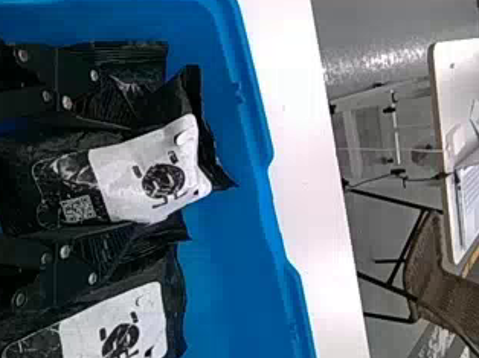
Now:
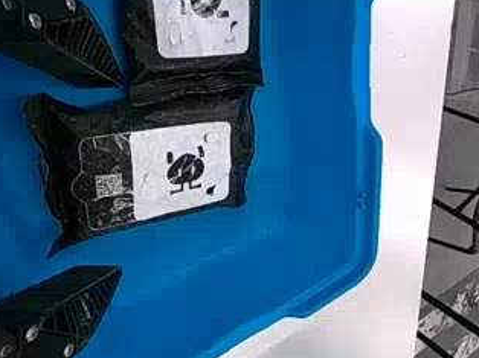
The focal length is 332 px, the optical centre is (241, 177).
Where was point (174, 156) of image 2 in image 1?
[107, 331]
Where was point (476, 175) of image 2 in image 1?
[396, 246]
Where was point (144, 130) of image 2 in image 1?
[73, 315]
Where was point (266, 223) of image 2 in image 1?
out of view
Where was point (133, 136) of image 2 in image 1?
[62, 325]
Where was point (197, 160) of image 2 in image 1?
[131, 327]
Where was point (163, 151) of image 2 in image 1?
[96, 330]
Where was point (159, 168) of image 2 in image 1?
[92, 349]
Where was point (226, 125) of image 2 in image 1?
[155, 284]
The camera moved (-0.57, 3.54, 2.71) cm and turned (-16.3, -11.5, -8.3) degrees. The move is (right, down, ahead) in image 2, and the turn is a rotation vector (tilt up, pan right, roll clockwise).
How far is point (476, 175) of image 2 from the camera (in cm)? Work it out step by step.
Same point in image 1: (396, 246)
Lens distortion: small
With the camera's turn undone = (396, 246) rotated by (16.3, 11.5, 8.3) degrees = (474, 182)
Disparity in y = 182 − 175 = 7 px, too small to triangulate
Depth ≈ 204.0 cm
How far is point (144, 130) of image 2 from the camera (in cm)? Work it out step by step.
Same point in image 1: (73, 315)
Lens distortion: small
With the camera's turn undone = (73, 315) rotated by (16.3, 11.5, 8.3) degrees = (148, 190)
Disparity in y = 190 − 130 = 60 px
Pixels from centre = 190 − 177 = 13 px
Depth = (focal length × move down − pixels from centre × move ahead) / disparity = (332 × 3.54 − 13 × 2.71) / 60 = (1175.28 − 35.23) / 60 = 1140.05 / 60 = 19.0 cm
